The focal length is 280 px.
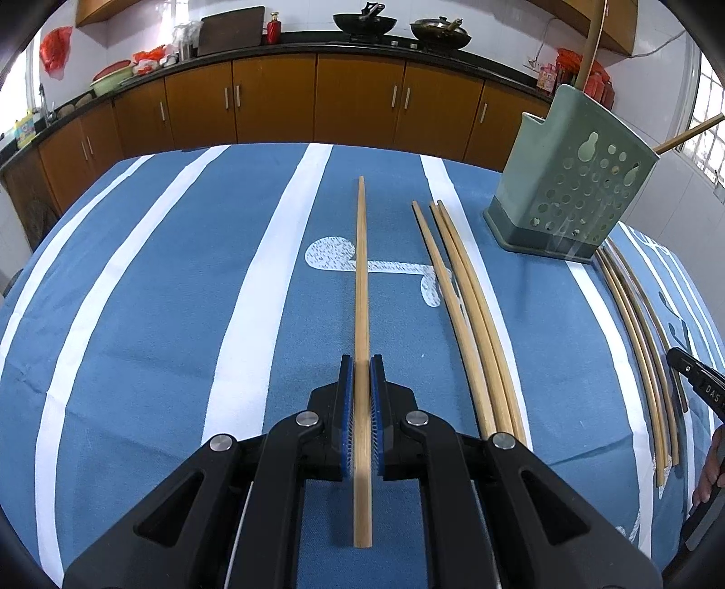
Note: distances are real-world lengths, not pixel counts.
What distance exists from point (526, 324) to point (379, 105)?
1.247 meters

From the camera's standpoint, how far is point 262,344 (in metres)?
0.134

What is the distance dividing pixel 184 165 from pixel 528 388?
382 millimetres

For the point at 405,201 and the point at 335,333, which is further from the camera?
the point at 405,201

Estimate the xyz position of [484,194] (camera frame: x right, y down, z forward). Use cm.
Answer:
(13.2, -10.7, 26.6)

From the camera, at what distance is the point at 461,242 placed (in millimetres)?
197

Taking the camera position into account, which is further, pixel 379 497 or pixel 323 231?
pixel 323 231

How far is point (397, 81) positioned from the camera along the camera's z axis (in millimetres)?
958

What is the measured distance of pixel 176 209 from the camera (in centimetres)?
20.0

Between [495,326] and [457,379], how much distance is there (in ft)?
0.157

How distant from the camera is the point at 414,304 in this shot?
0.529 feet

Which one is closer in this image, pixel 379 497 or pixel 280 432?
pixel 280 432

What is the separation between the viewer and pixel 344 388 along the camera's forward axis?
0.092 meters

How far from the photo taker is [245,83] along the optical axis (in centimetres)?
90.0

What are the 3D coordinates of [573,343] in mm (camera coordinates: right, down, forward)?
(150, 35, 154)

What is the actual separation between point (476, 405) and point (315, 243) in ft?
0.461

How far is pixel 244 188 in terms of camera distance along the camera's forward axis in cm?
22.4

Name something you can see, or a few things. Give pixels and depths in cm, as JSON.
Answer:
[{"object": "perforated utensil holder", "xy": [572, 182], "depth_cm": 15.4}, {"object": "matt blue-and-white woven tablecloth", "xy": [159, 295], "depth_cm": 14.3}]
